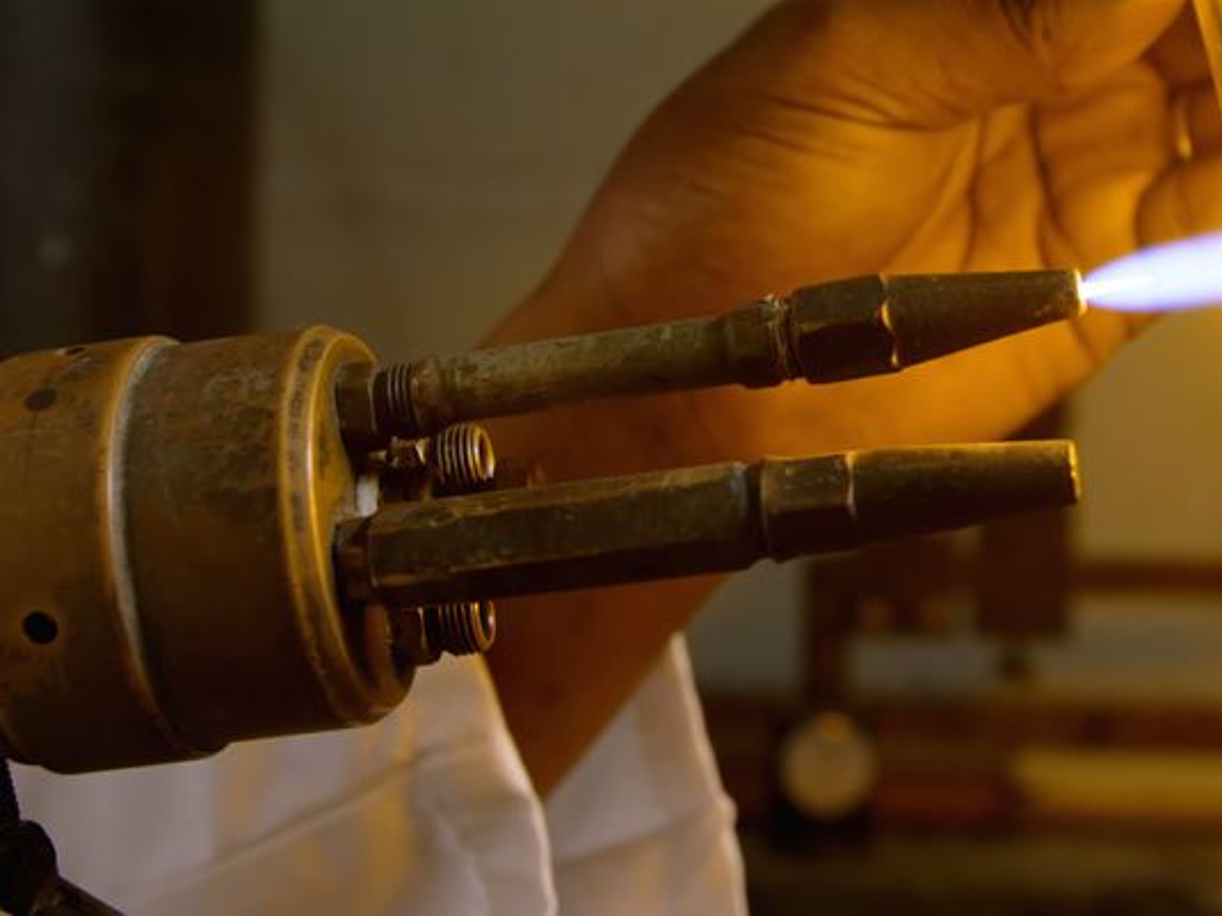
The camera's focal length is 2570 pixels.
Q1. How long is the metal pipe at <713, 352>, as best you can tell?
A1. around 0.123 m

